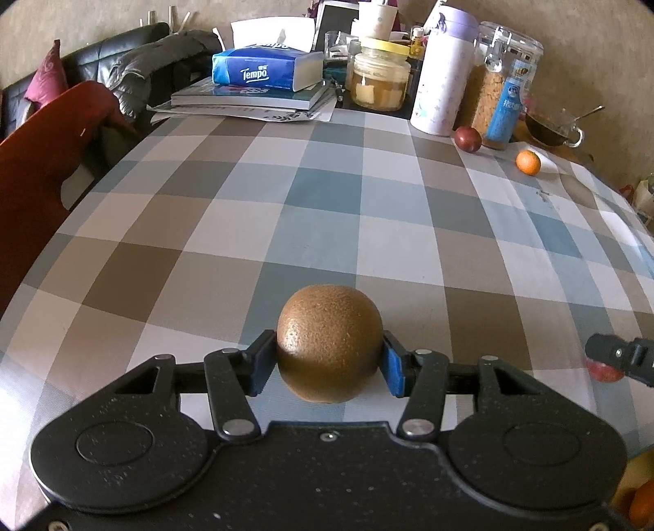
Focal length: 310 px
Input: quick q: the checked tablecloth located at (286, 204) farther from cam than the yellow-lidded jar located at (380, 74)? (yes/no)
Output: no
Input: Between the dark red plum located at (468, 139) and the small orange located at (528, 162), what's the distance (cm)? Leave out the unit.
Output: 9.8
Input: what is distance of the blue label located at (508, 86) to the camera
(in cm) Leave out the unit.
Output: 31.1
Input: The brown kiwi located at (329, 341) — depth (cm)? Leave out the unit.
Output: 11.7
